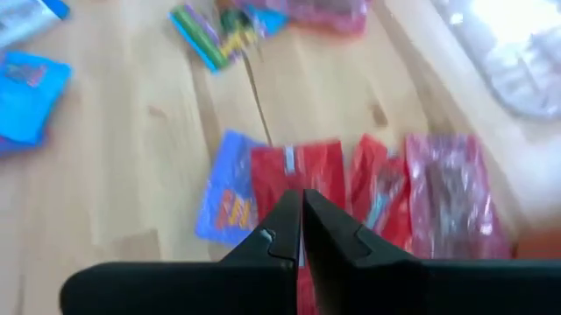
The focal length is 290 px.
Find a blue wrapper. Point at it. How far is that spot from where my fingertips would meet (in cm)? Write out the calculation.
Where the fingertips would meet: pixel (307, 205), depth: about 10.9 cm
Blue wrapper: pixel (223, 197), depth: about 18.3 cm
Forward = object depth - fingertip depth = 18.3 - 10.9 = 7.4 cm
Right of the fingertips: about -4.7 cm
Down from the fingertips: about 0.7 cm
Distance = sqrt(forward^2 + right^2 + down^2) = sqrt(7.4^2 + (-4.7)^2 + 0.7^2) = 8.8 cm
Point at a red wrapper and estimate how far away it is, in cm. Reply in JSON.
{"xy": [294, 178], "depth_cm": 18.0}
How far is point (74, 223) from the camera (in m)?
0.189
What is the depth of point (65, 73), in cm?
22.7
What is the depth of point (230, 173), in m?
0.188
